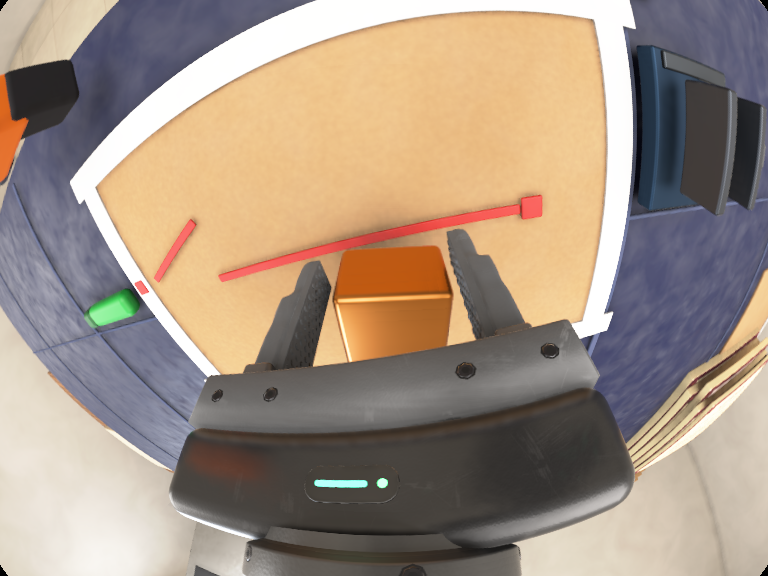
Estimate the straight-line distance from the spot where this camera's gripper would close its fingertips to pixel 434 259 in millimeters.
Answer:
27

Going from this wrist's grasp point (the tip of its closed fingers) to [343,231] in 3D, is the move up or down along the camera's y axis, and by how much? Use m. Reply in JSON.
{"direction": "up", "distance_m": 0.027}

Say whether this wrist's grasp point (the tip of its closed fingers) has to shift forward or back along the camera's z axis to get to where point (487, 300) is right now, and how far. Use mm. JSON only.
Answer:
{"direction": "back", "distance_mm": 60}

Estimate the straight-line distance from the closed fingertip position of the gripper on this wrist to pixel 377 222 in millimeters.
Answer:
60

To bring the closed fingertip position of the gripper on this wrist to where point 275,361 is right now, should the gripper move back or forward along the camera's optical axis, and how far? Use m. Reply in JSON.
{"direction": "back", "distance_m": 0.057}

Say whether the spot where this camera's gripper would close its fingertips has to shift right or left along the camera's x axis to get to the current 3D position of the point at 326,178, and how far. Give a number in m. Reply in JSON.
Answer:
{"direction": "left", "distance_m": 0.040}

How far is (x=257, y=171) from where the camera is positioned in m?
0.178

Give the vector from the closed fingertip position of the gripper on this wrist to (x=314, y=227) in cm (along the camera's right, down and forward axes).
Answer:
(-5.3, -3.0, 5.2)

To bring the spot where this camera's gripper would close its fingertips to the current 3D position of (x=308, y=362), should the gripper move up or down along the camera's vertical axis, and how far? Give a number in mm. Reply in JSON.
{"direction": "down", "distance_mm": 46}

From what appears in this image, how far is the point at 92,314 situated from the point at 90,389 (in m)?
0.597

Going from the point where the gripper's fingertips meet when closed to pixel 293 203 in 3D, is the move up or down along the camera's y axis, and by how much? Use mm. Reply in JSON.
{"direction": "up", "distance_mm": 47}

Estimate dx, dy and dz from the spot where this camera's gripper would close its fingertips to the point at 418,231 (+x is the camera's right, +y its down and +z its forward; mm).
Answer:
(24, -26, 50)

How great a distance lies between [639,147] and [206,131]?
35.0 centimetres

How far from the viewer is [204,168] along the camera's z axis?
0.174 metres

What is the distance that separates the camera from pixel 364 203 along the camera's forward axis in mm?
195

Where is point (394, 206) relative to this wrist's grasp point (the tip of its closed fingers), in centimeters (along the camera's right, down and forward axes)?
(0.7, -4.3, 4.2)

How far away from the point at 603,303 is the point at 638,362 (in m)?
0.244

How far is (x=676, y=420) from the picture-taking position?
426 mm

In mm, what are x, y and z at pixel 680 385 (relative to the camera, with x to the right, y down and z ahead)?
(770, 253, 419)

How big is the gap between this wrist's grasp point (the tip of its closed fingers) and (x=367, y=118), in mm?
93
